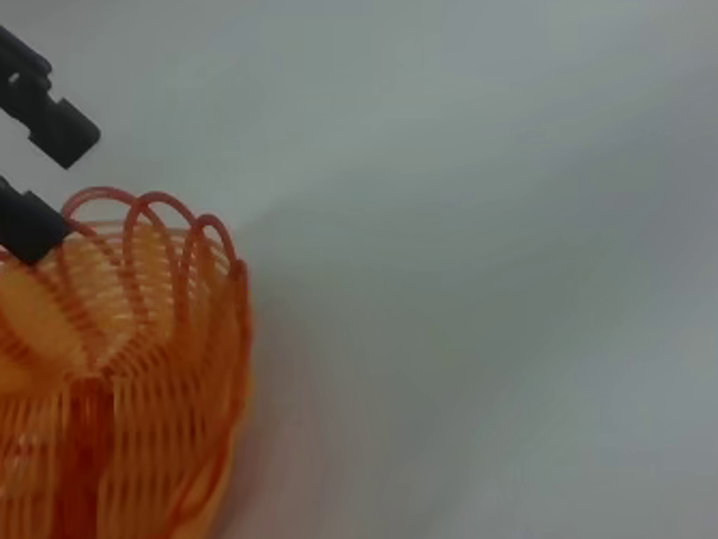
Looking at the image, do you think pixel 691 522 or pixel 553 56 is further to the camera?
pixel 553 56

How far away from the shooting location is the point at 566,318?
0.40m

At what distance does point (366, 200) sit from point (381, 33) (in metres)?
0.12

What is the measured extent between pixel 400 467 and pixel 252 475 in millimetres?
46

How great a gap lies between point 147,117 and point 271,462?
244 millimetres

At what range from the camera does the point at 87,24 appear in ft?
2.25

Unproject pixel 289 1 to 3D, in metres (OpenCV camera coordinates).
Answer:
(-0.034, -0.130, 0.633)

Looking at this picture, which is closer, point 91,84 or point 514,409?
point 514,409

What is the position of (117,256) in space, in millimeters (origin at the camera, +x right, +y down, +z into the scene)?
(-79, -4, 425)

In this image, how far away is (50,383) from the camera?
0.42m

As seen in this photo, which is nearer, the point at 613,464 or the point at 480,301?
the point at 613,464

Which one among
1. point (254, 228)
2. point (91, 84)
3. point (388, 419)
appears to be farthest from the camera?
point (91, 84)

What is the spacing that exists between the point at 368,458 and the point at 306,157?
0.17 meters

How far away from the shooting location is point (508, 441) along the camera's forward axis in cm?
36.7

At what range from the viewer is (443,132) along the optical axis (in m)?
0.50

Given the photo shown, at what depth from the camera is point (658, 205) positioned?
1.408 feet

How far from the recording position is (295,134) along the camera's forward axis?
20.99 inches

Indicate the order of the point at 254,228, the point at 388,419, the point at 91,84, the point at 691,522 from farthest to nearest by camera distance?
1. the point at 91,84
2. the point at 254,228
3. the point at 388,419
4. the point at 691,522

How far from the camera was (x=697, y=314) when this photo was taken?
38.4 cm

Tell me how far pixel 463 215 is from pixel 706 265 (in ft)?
0.30

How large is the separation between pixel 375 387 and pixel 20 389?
0.12m

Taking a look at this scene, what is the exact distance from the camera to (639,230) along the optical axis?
0.42 m

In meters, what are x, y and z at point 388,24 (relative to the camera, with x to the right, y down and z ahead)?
(0.013, -0.109, 0.584)
